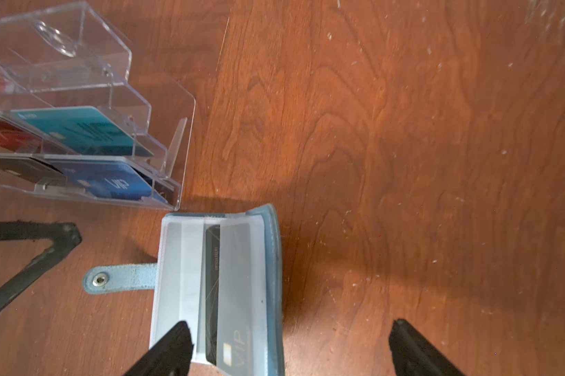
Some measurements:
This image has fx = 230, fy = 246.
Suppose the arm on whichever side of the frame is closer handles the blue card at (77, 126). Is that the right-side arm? no
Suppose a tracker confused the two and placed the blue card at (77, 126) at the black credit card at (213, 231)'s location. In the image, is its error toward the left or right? right
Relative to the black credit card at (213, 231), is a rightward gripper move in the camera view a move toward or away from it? away from
